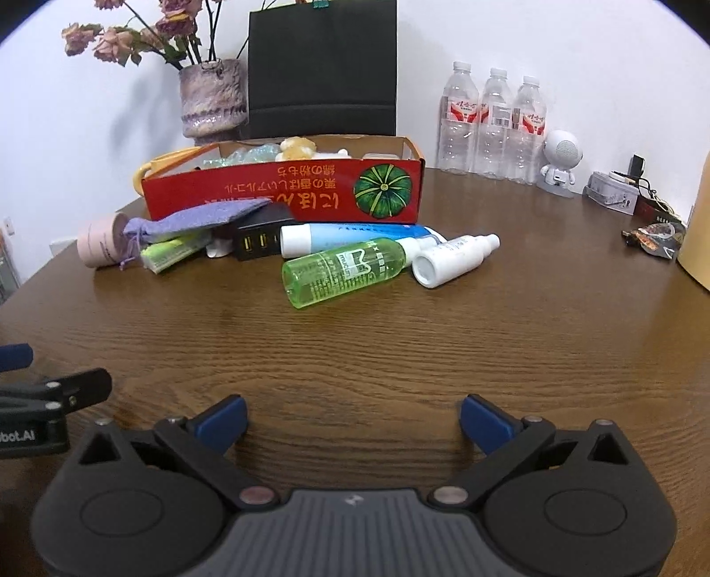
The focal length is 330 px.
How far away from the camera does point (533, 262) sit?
284 millimetres

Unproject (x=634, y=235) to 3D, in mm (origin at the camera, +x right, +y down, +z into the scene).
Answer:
(414, -126, 348)

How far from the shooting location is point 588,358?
181mm

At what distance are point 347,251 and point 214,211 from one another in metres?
0.13

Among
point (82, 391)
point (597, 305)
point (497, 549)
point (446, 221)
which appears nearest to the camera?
point (497, 549)

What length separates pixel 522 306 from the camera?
22.7cm

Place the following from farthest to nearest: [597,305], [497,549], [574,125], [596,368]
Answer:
[574,125] > [597,305] > [596,368] > [497,549]

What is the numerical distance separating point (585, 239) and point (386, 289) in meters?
0.31

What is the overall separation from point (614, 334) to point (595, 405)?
8.8cm

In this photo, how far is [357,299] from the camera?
0.755ft

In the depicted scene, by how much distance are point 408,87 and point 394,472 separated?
0.64 m

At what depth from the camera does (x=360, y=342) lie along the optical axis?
196mm

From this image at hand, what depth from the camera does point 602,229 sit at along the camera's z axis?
0.39m

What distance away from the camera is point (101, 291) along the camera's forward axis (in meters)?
0.25

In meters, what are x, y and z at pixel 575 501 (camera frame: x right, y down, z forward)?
(0.042, 0.035, 0.046)

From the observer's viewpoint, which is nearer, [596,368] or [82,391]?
[82,391]

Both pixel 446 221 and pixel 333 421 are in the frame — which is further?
pixel 446 221

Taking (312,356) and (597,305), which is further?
(597,305)

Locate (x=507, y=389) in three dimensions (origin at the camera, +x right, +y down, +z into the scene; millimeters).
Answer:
(83, 38, 166)

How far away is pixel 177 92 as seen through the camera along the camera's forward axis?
53.3cm

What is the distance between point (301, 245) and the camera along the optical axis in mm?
259

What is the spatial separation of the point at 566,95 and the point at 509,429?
70.9 cm

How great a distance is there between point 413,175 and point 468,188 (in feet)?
0.74
